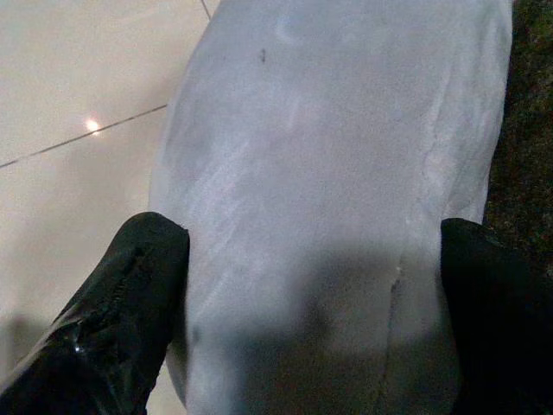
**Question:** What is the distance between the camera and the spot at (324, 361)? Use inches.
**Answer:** That's 2.9 in.

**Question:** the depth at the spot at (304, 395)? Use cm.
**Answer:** That's 7.8 cm.

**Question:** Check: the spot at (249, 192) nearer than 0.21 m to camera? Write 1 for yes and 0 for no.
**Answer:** 1

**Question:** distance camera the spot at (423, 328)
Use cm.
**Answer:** Maybe 7.6 cm.

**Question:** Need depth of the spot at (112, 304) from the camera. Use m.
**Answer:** Roughly 0.063 m.

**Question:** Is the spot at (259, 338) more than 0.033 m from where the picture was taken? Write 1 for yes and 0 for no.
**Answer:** 1

